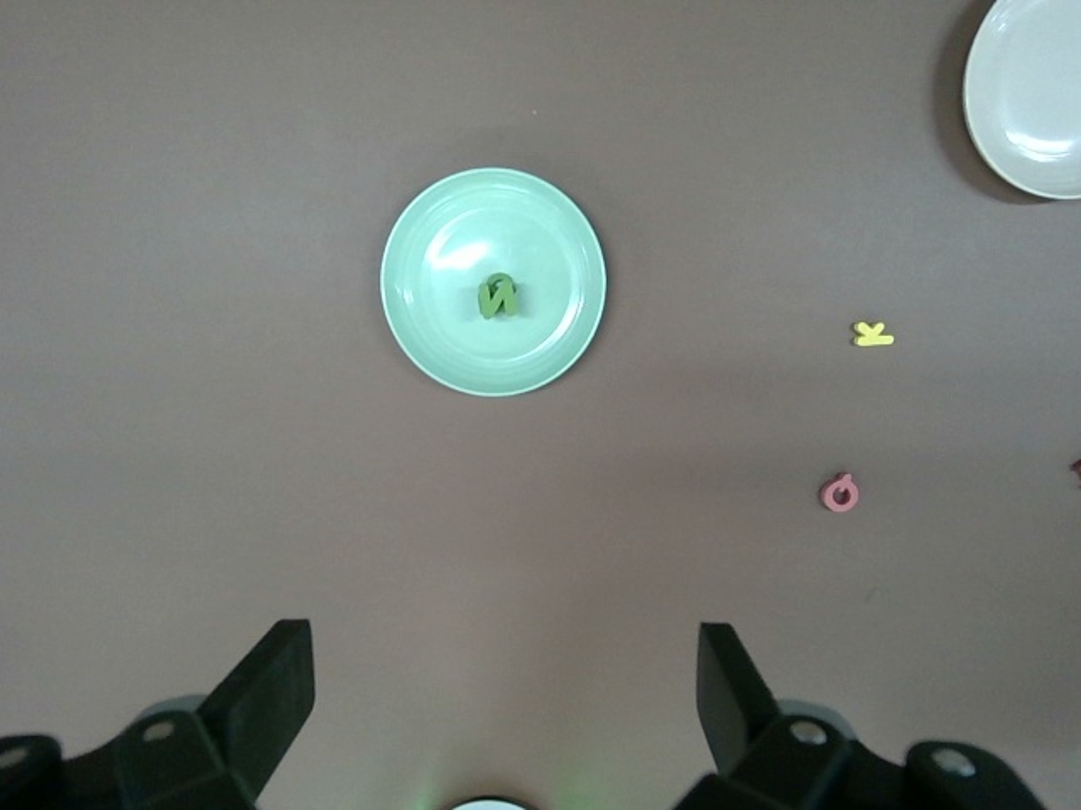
**Is the cream plate at (1031,95) to the left or right of the green plate at (441,329) in the image?
A) left
B) right**
B)

**Is the green plate at (441,329) narrow enough relative to a 80 mm gripper opening?
A) No
B) Yes**
A)

**If the cream plate at (1031,95) were slid to the pink letter, which way would it move in the image, down or up?
A) up
B) down**
B)

